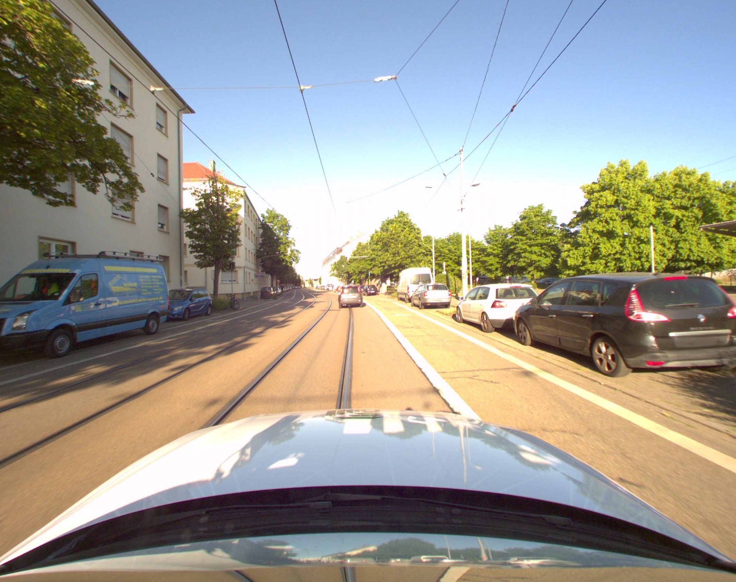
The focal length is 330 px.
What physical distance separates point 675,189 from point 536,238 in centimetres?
1483

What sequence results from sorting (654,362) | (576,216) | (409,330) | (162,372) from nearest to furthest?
(654,362) → (162,372) → (409,330) → (576,216)

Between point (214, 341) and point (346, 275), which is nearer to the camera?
point (214, 341)

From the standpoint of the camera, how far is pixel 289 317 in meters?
16.3

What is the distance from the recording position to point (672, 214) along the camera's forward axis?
33.8m

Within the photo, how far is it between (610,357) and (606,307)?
80 cm

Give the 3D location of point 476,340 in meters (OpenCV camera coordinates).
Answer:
(2.81, 1.28, 9.00)

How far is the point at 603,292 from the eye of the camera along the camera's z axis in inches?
227

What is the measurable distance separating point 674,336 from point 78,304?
12.4m

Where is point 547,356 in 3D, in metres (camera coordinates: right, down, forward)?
(3.61, 1.30, 7.05)

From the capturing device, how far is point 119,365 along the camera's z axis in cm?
669

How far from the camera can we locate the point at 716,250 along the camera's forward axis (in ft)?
106

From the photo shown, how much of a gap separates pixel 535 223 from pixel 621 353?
4575cm

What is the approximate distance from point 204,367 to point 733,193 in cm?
4498

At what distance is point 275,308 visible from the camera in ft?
75.1

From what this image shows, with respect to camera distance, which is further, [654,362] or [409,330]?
[409,330]

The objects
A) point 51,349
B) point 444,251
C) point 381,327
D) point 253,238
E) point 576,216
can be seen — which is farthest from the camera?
point 444,251

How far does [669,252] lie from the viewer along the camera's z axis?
110 ft

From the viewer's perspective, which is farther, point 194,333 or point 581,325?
point 194,333

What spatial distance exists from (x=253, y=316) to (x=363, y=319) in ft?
21.9

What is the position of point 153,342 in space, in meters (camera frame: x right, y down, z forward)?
(-6.41, 1.52, 9.55)

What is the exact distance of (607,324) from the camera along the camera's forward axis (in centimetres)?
555

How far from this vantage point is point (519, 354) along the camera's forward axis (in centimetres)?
730
